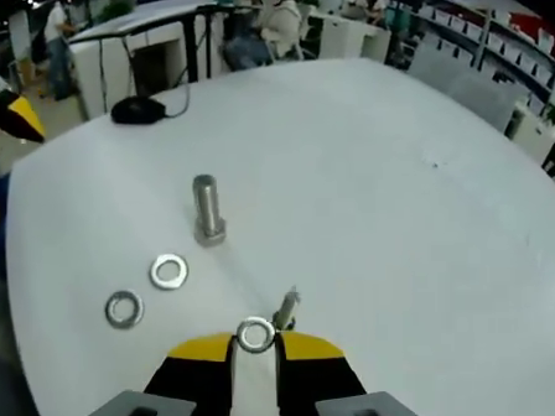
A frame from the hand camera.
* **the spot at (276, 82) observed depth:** 55.8cm
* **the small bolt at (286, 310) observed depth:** 16.1cm
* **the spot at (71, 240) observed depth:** 21.8cm
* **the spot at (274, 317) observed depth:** 19.1cm
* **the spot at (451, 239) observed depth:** 27.8cm
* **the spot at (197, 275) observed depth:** 21.6cm
